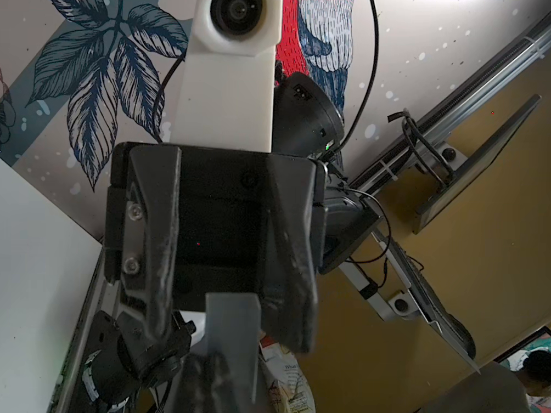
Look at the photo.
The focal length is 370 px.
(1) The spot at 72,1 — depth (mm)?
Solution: 504 mm.
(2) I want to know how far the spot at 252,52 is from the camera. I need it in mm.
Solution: 147 mm.
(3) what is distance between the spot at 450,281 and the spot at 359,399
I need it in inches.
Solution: 16.6 in.
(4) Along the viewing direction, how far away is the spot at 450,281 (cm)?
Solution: 106.9 cm.
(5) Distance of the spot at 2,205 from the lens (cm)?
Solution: 48.7 cm.
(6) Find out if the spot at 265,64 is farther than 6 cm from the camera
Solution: Yes.
